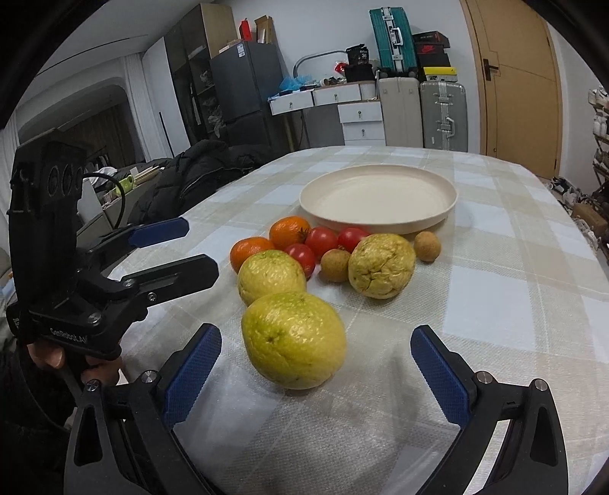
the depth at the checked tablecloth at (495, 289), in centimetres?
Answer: The depth is 15.1 centimetres.
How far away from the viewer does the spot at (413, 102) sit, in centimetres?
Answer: About 116.9 centimetres from the camera.
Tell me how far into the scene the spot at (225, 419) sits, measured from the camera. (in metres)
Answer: Its depth is about 0.115 metres.
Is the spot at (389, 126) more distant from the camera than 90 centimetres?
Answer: Yes.
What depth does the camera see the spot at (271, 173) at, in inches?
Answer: The camera is 20.7 inches from the spot at (271, 173).
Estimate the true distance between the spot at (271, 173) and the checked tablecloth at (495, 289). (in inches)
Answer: Approximately 20.1 inches.
